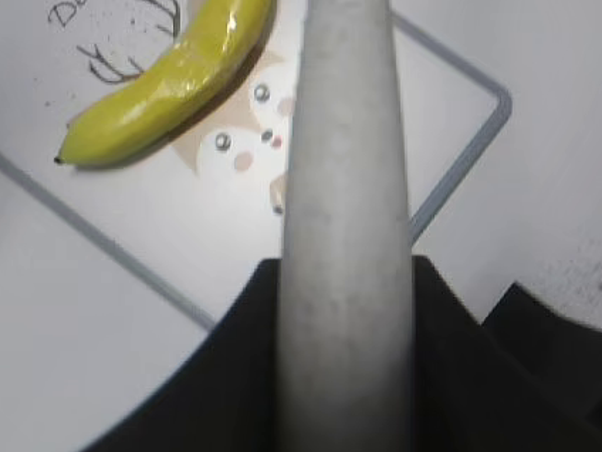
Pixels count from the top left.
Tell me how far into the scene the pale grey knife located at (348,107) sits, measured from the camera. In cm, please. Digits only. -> 9.7
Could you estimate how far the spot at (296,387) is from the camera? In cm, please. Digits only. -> 8.8
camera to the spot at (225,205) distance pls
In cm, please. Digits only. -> 42.4
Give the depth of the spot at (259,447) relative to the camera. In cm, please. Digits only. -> 7.8
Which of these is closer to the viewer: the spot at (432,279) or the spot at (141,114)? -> spot at (432,279)
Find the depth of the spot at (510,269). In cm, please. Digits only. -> 40.1
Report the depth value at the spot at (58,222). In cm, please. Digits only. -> 44.2
